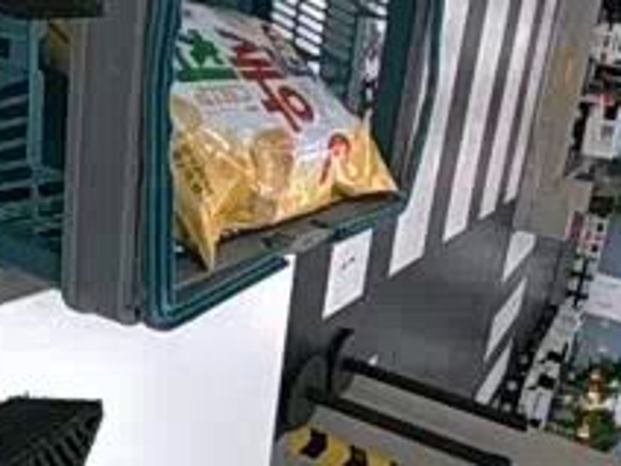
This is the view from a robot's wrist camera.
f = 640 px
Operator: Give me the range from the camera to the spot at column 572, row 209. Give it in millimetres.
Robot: 6558 mm
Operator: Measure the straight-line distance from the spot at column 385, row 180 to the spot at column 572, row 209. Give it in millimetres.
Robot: 6672 mm
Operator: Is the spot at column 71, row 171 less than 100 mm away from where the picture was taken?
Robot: nope
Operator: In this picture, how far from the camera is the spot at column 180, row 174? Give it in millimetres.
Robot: 295 mm
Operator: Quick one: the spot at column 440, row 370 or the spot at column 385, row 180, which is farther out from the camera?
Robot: the spot at column 440, row 370
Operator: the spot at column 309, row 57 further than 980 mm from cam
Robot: nope
